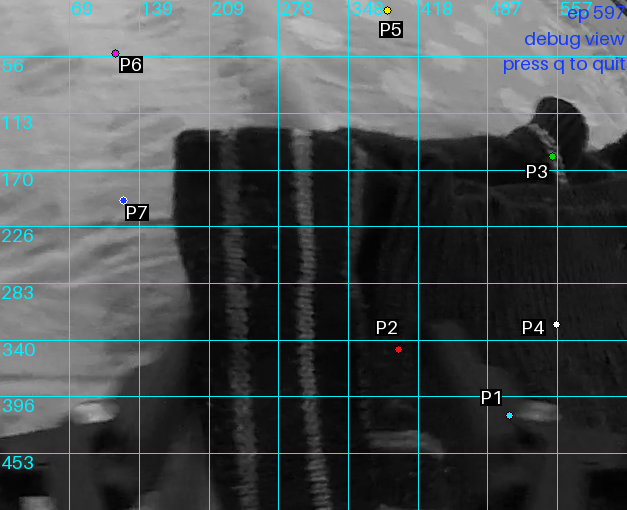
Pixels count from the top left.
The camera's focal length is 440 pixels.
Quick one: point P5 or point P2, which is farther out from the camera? point P5
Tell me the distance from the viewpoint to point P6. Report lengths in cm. 15.5 centimeters
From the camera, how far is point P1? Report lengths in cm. 7.3 centimeters
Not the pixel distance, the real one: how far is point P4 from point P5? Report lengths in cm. 21.8 centimeters
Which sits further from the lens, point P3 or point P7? point P3
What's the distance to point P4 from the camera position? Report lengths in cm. 13.8 centimeters
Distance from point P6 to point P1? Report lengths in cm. 18.6 centimeters
